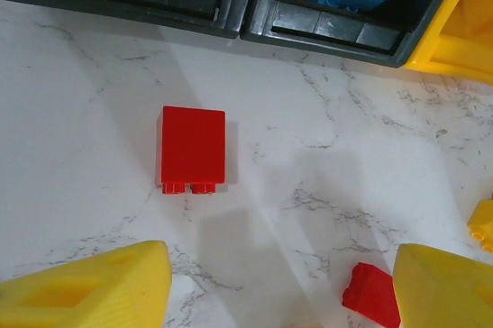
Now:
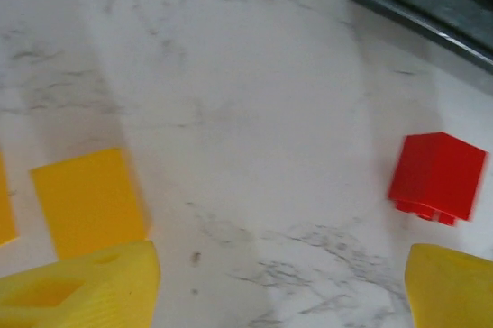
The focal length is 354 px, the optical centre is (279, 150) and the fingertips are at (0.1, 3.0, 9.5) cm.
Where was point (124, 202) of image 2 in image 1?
out of view
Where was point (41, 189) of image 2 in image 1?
out of view
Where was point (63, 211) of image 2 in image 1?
out of view
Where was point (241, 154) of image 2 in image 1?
out of view
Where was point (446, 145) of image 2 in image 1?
[176, 117]
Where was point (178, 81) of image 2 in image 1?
out of view
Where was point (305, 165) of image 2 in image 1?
[47, 183]
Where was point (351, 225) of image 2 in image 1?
[123, 226]
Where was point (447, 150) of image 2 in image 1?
[179, 121]
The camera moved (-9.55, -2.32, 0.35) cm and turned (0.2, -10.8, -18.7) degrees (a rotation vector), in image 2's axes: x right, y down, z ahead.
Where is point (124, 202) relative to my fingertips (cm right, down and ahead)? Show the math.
Same point in image 1: out of view, so can't triangulate
Estimated depth ≈ 13.6 cm
Right of the camera = (x − centre x) × depth ÷ focal length = (124 − 279) × 13.6 ÷ 354 = -6.0 cm
Down from the camera = (y − centre y) × depth ÷ focal length = (202 − 150) × 13.6 ÷ 354 = 2.0 cm
Offset = (right, down, depth) − fingertips = (-6.0, 2.0, 13.6) − (0.1, 3.0, 9.5) = (-6.1, -1.0, 4.1) cm
Between the fingers? no
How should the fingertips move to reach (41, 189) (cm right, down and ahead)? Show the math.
Same point in image 1: out of view, so can't triangulate
Estimated depth ≈ 12.9 cm
Right of the camera = (x − centre x) × depth ÷ focal length = (41 − 279) × 12.9 ÷ 354 = -8.7 cm
Down from the camera = (y − centre y) × depth ÷ focal length = (189 − 150) × 12.9 ÷ 354 = 1.4 cm
Offset = (right, down, depth) − fingertips = (-8.7, 1.4, 12.9) − (0.1, 3.0, 9.5) = (-8.8, -1.6, 3.4) cm
Between the fingers? no
